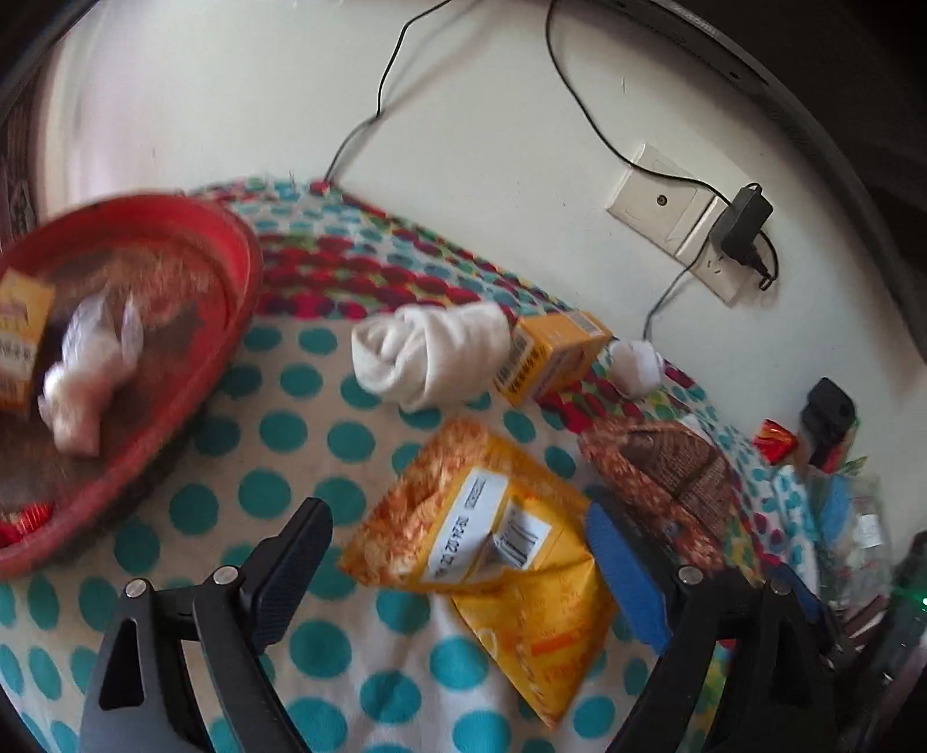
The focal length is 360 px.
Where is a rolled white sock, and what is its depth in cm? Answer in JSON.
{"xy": [429, 353], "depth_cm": 16.3}
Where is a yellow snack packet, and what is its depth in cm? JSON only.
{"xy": [493, 549], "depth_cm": 11.1}
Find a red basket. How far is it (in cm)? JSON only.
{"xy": [231, 324], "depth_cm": 13.8}
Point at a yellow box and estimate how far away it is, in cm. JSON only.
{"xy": [551, 353], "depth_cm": 19.7}
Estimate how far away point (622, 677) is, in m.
0.13
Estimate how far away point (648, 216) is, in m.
0.27
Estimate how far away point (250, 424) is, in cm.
15.2
